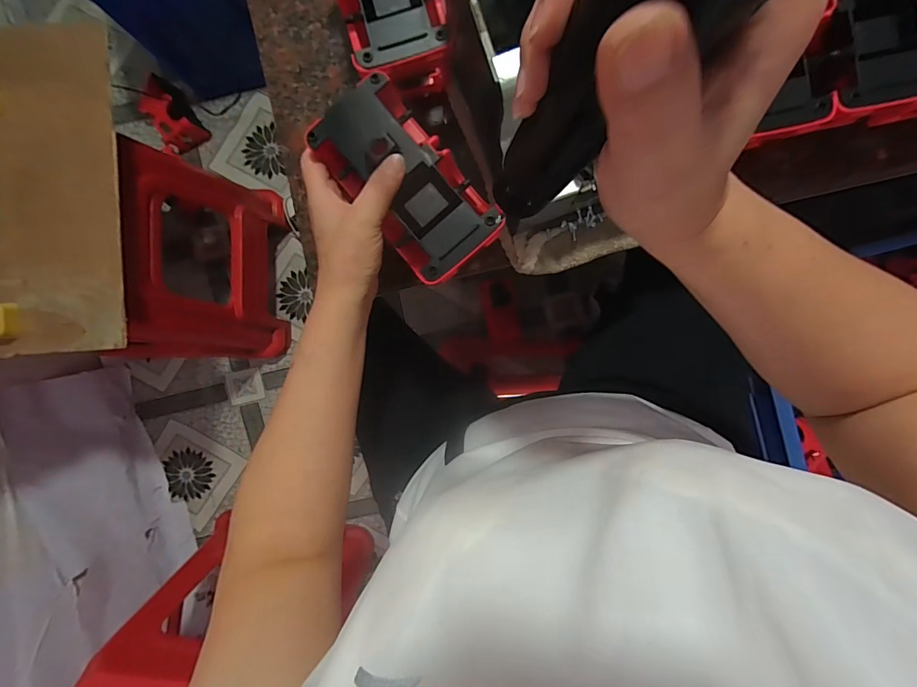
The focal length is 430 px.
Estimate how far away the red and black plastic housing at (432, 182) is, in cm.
32.6
